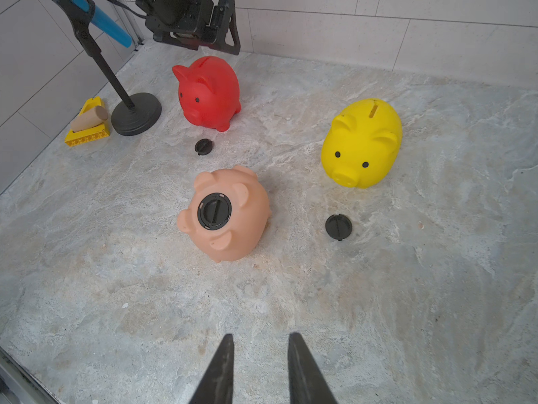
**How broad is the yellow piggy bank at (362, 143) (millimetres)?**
91 mm

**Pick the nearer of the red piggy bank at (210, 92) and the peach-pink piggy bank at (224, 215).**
the peach-pink piggy bank

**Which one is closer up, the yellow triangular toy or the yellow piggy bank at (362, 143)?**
the yellow piggy bank

